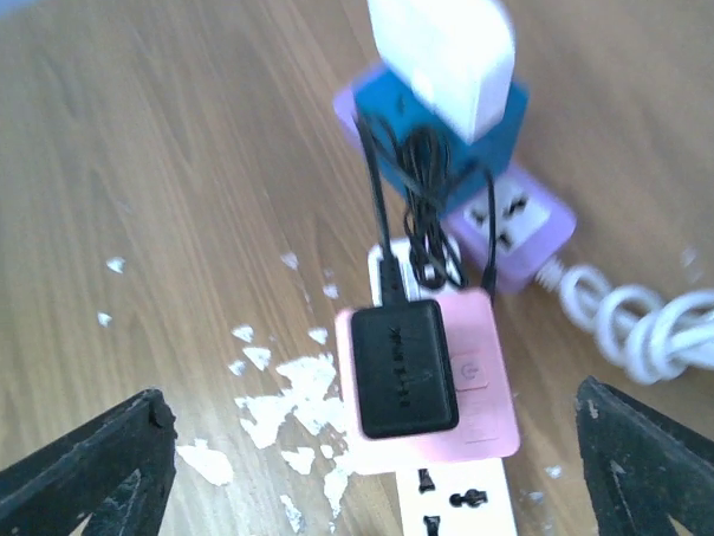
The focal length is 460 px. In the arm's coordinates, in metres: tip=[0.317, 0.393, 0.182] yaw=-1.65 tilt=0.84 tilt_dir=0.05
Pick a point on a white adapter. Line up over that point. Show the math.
White adapter: at (441, 30)
Spot straight below the gripper: (389, 417)
Gap right in the image ≈ 0.020 m
Gap up in the image ≈ 0.118 m
Image right, in the arm's axes = (cos(yaw), sin(yaw)) = (cos(-1.65), sin(-1.65)) = (-0.079, -0.997)
Image up, in the arm's axes = (-sin(yaw), cos(yaw)) = (0.997, -0.079)
Move = gap right · image right + gap up · image up = 0.020 · (-0.079, -0.997) + 0.118 · (0.997, -0.079) = (0.116, -0.029) m
Target = tip + move = (0.317, 0.393) + (0.116, -0.029) = (0.433, 0.364) m
Length of the move = √(0.116² + (-0.029)²) = 0.120 m
Lined up to begin with (within 0.02 m)? 0.120 ≥ 0.02, so no
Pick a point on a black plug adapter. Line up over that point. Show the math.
Black plug adapter: at (402, 365)
Spot straight below the gripper: (389, 417)
Gap right in the image ≈ 0.004 m
Gap up in the image ≈ 0.013 m
Image right, in the arm's axes = (cos(yaw), sin(yaw)) = (cos(-1.65), sin(-1.65)) = (-0.079, -0.997)
Image up, in the arm's axes = (-sin(yaw), cos(yaw)) = (0.997, -0.079)
Move = gap right · image right + gap up · image up = 0.004 · (-0.079, -0.997) + 0.013 · (0.997, -0.079) = (0.013, -0.005) m
Target = tip + move = (0.317, 0.393) + (0.013, -0.005) = (0.330, 0.388) m
Length of the move = √(0.013² + (-0.005)²) = 0.014 m
Lined up to begin with (within 0.02 m)? 0.014 < 0.02, so yes
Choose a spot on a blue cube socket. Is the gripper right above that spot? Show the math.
Blue cube socket: at (384, 97)
Spot straight below the gripper: (389, 417)
Gap right in the image ≈ -0.005 m
Gap up in the image ≈ 0.137 m
Image right, in the arm's axes = (cos(yaw), sin(yaw)) = (cos(-1.65), sin(-1.65)) = (-0.079, -0.997)
Image up, in the arm's axes = (-sin(yaw), cos(yaw)) = (0.997, -0.079)
Move = gap right · image right + gap up · image up = -0.005 · (-0.079, -0.997) + 0.137 · (0.997, -0.079) = (0.137, -0.006) m
Target = tip + move = (0.317, 0.393) + (0.137, -0.006) = (0.454, 0.387) m
Length of the move = √(0.137² + (-0.006)²) = 0.137 m
Lined up (within 0.02 m)? 0.137 ≥ 0.02, so no
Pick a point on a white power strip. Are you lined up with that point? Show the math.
White power strip: at (492, 518)
Spot straight below the gripper: (389, 417)
Gap right in the image ≈ 0.032 m
Gap up in the image ≈ -0.039 m
Image right, in the arm's axes = (cos(yaw), sin(yaw)) = (cos(-1.65), sin(-1.65)) = (-0.079, -0.997)
Image up, in the arm's axes = (-sin(yaw), cos(yaw)) = (0.997, -0.079)
Move = gap right · image right + gap up · image up = 0.032 · (-0.079, -0.997) + (-0.039) · (0.997, -0.079) = (-0.041, -0.029) m
Target = tip + move = (0.317, 0.393) + (-0.041, -0.029) = (0.276, 0.364) m
Length of the move = √((-0.041)² + (-0.029)²) = 0.050 m
Lined up (within 0.02 m)? 0.050 ≥ 0.02, so no
